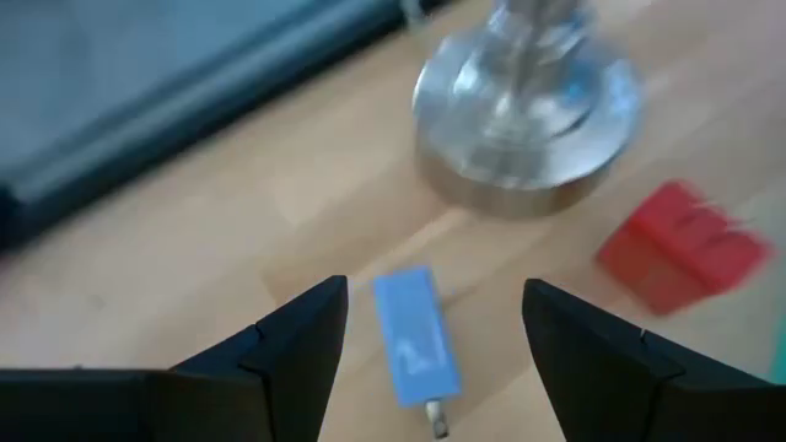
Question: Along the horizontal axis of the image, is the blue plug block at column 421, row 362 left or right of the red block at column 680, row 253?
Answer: Left.

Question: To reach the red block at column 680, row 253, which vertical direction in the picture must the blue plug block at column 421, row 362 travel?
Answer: Up.

